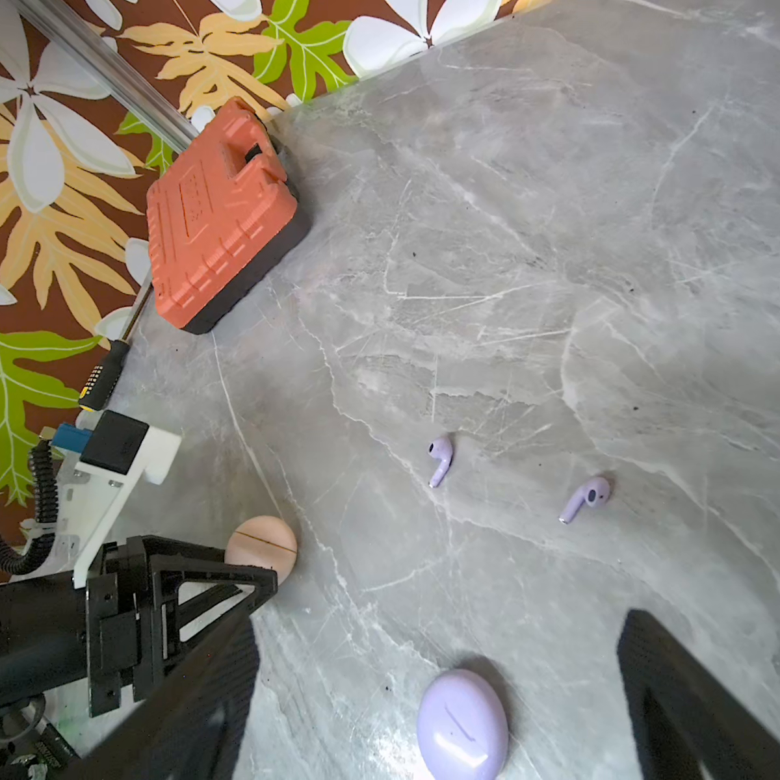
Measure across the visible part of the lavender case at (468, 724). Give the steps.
True span ~ 4.8 cm
Edges: (416, 724), (507, 724)
Apparent span = 507 - 416 = 91 px
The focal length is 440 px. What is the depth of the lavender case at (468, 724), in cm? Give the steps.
Distance from the camera = focal length * true span / apparent span = 440 * 4.8 / 91 = 23.2 cm
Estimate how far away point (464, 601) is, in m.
0.26
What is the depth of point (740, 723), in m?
0.07
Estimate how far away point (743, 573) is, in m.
0.20
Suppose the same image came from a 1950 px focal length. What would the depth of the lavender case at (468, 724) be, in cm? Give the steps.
Distance from the camera = focal length * true span / apparent span = 1950 * 4.8 / 91 = 102.9 cm
